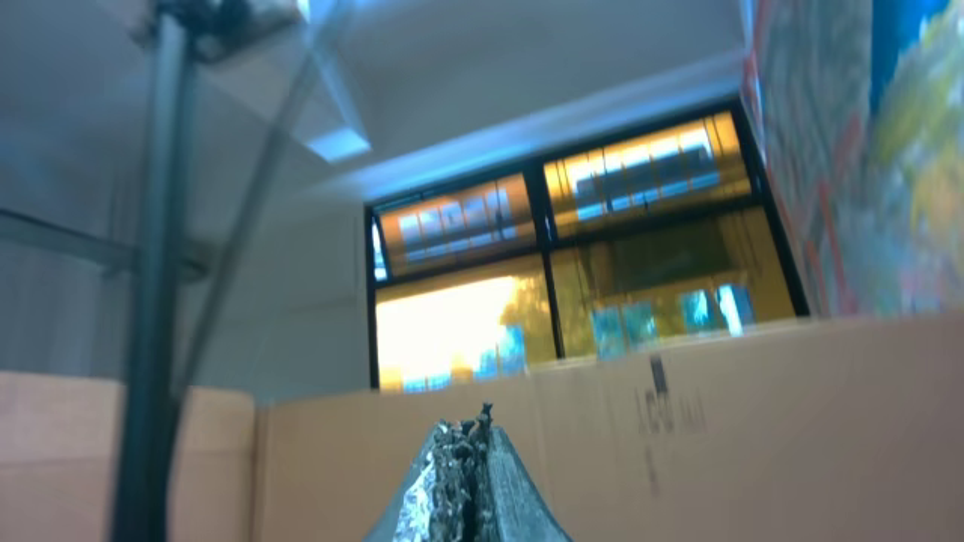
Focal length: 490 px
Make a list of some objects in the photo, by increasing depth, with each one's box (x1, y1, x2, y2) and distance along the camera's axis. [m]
1. black metal stand: [111, 12, 193, 542], 0.183 m
2. brown cardboard box: [256, 315, 964, 542], 0.744 m
3. brown cardboard box: [0, 372, 255, 542], 0.860 m
4. colorful painting: [744, 0, 964, 315], 1.350 m
5. black framed window: [366, 99, 807, 393], 2.970 m

